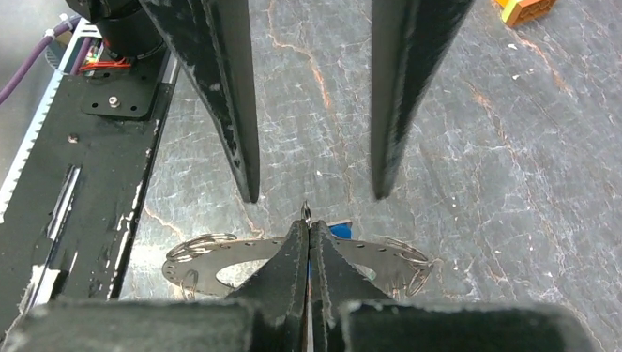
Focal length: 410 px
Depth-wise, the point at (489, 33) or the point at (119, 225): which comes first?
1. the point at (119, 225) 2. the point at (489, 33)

1

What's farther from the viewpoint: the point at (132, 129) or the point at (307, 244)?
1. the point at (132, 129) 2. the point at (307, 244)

1

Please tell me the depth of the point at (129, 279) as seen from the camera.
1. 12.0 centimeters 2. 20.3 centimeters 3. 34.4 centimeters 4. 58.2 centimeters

3

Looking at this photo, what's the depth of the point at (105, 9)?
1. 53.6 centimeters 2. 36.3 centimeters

2

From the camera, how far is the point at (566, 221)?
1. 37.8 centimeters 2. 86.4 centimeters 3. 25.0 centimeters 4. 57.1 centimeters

1

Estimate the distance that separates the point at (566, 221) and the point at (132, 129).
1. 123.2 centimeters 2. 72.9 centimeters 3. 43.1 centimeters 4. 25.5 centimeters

3

